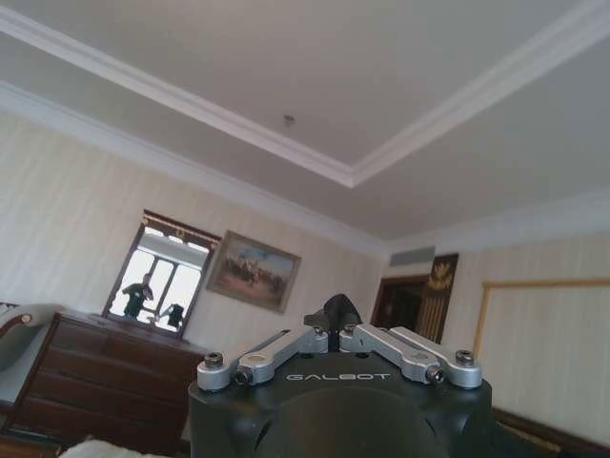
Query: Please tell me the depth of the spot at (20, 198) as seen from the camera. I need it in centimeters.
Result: 302.2cm
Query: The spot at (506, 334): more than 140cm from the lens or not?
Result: yes
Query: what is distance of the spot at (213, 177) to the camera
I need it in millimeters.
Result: 3591mm
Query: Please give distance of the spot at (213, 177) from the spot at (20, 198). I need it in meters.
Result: 1.561m
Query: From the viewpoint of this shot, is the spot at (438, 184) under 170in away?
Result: yes
